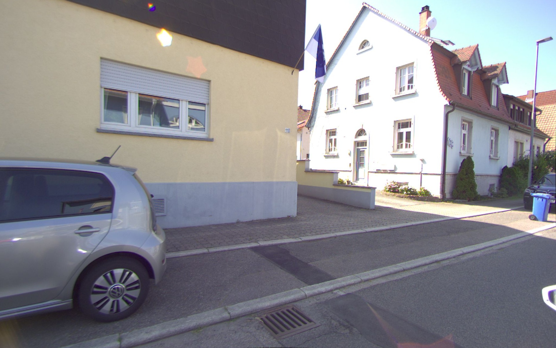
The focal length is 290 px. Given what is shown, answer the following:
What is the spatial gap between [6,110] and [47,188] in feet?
11.6

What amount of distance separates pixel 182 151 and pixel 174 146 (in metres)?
0.21

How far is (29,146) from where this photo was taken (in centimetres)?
489

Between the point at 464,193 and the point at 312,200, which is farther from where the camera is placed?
the point at 464,193

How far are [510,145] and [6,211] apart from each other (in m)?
26.2

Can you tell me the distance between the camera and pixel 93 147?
543cm

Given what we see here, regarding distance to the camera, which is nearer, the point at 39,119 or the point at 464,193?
the point at 39,119

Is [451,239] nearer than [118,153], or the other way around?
[118,153]

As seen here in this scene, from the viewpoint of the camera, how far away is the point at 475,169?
54.0 feet

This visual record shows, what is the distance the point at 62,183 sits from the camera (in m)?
2.49

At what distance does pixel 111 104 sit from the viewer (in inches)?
383

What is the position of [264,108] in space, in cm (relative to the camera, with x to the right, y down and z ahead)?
(-42, -177, 774)

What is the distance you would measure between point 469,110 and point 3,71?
17783mm

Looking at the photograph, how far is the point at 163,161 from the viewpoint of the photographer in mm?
6215

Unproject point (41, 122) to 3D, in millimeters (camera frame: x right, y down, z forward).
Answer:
(-4152, -901, 4968)

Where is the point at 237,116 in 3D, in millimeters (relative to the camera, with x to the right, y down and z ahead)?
(-1082, -1446, 7177)

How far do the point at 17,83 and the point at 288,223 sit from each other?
5.99 metres

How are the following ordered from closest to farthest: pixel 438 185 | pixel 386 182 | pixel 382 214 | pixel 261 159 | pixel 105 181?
pixel 105 181 → pixel 261 159 → pixel 382 214 → pixel 438 185 → pixel 386 182

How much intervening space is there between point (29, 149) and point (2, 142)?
34 cm

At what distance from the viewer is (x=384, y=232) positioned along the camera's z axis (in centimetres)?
684

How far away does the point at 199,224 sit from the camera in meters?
6.68

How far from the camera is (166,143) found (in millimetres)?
6226

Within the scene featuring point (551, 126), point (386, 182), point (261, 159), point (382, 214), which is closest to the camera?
point (261, 159)
